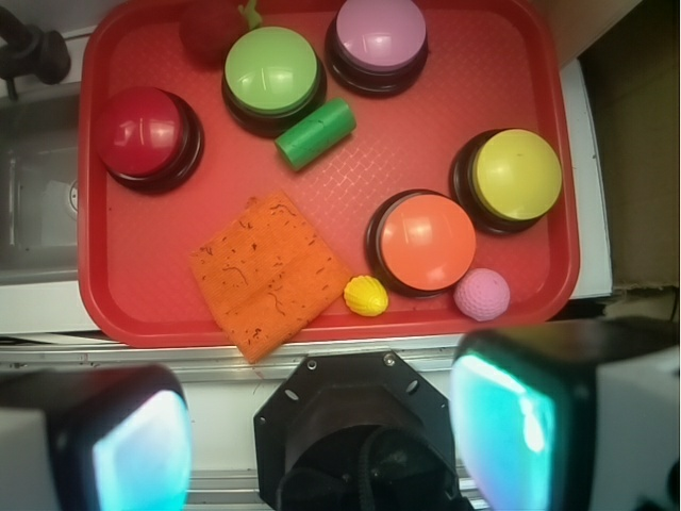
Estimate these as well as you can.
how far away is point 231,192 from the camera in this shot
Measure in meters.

About 0.286m.

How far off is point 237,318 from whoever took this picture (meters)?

0.261m.

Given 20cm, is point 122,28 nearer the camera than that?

nope

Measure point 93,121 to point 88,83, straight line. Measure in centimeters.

Somewhere around 3.5cm.

